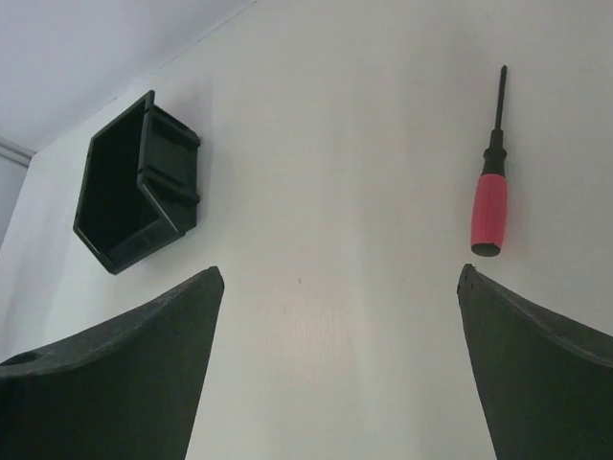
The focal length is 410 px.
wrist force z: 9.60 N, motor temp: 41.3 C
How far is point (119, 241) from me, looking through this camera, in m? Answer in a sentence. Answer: The camera depth at point (119, 241) is 0.495 meters.
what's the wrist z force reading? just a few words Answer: 9.60 N
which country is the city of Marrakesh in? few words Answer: Morocco
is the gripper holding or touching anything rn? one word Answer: Nothing
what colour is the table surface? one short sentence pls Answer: The table surface is a light greyish white.
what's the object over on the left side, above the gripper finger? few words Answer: An open black plastic bin
